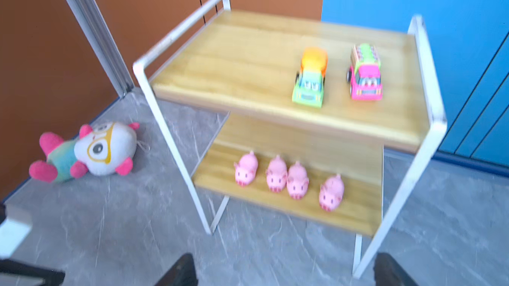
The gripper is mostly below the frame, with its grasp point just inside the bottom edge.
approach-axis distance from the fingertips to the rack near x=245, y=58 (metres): 0.25
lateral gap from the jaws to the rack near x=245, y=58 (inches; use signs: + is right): -2
